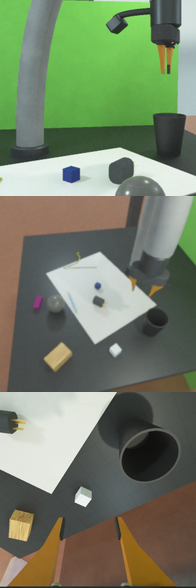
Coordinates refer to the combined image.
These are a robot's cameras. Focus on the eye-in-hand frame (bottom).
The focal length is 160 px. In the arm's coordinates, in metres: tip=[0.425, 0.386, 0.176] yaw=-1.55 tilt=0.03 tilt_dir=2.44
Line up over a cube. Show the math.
Cube: pixel (83, 496)
Where the gripper would land: (91, 441)
Error right in the image ≈ -0.017 m
Error up in the image ≈ -0.108 m
Image right, in the arm's axes = (cos(yaw), sin(yaw)) = (cos(-1.55), sin(-1.55)) = (0.021, -1.000)
Image up, in the arm's axes = (-sin(yaw), cos(yaw)) = (1.000, 0.021)
Move = error right × image right + error up × image up = -0.017 × (0.021, -1.000) + (-0.108) × (1.000, 0.021) = (-0.108, 0.015) m
Goal = tip + move = (0.425, 0.386) + (-0.108, 0.015) = (0.317, 0.401) m
Length of the move = √((-0.108)² + 0.015²) = 0.109 m
Lined up to begin with (within 0.02 m)? 0.109 ≥ 0.02, so no
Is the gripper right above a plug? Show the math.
Plug: pixel (1, 421)
Where the gripper would land: (91, 441)
Error right in the image ≈ -0.132 m
Error up in the image ≈ 0.046 m
Image right, in the arm's axes = (cos(yaw), sin(yaw)) = (cos(-1.55), sin(-1.55)) = (0.021, -1.000)
Image up, in the arm's axes = (-sin(yaw), cos(yaw)) = (1.000, 0.021)
Move = error right × image right + error up × image up = -0.132 × (0.021, -1.000) + 0.046 × (1.000, 0.021) = (0.043, 0.133) m
Goal = tip + move = (0.425, 0.386) + (0.043, 0.133) = (0.468, 0.519) m
Length of the move = √(0.043² + 0.133²) = 0.140 m
Lined up (within 0.02 m)? 0.140 ≥ 0.02, so no
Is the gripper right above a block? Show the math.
Block: pixel (20, 525)
Where the gripper would land: (91, 441)
Error right in the image ≈ -0.168 m
Error up in the image ≈ -0.188 m
Image right, in the arm's axes = (cos(yaw), sin(yaw)) = (cos(-1.55), sin(-1.55)) = (0.021, -1.000)
Image up, in the arm's axes = (-sin(yaw), cos(yaw)) = (1.000, 0.021)
Move = error right × image right + error up × image up = -0.168 × (0.021, -1.000) + (-0.188) × (1.000, 0.021) = (-0.192, 0.164) m
Goal = tip + move = (0.425, 0.386) + (-0.192, 0.164) = (0.233, 0.550) m
Length of the move = √((-0.192)² + 0.164²) = 0.253 m
Lined up (within 0.02 m)? 0.253 ≥ 0.02, so no
